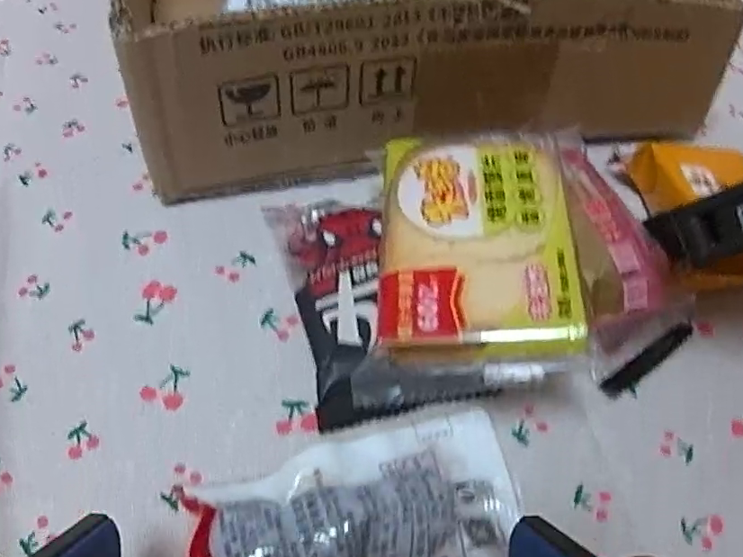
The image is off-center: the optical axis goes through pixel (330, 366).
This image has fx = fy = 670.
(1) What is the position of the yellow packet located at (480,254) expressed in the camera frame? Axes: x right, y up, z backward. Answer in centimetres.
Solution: [4.6, 3.1, -18.2]
